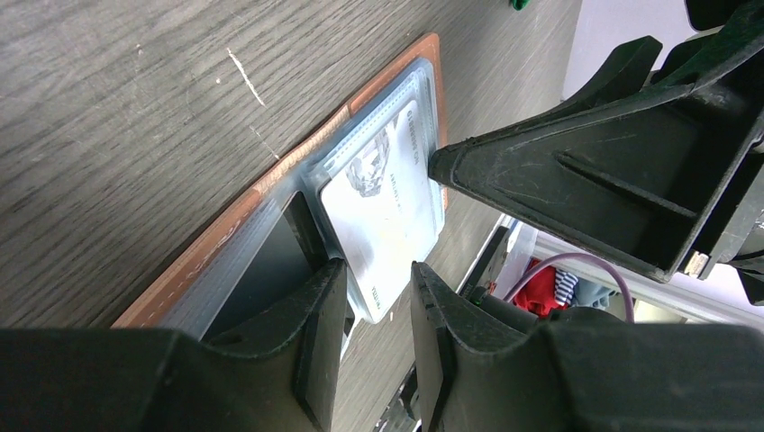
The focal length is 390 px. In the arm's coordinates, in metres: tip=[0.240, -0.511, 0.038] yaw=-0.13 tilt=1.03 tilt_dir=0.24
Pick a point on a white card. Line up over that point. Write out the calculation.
White card: at (387, 207)
Going straight down, the gripper lands at: (366, 261)
Gap right in the image ~ 0.013 m
Gap up in the image ~ 0.019 m
Image right, in the arm's axes = (cos(yaw), sin(yaw)) = (cos(-0.13), sin(-0.13)) = (0.992, -0.130)
Image up, in the arm's axes = (-sin(yaw), cos(yaw)) = (0.130, 0.992)
Move = gap right * image right + gap up * image up = 0.013 * (0.992, -0.130) + 0.019 * (0.130, 0.992) = (0.015, 0.017) m
Goal = tip + move = (0.240, -0.511) + (0.015, 0.017) = (0.255, -0.494) m
Distance to move = sqrt(0.015**2 + 0.017**2) = 0.023 m
Lined up before the move (within 0.02 m)? 0.023 >= 0.02, so no
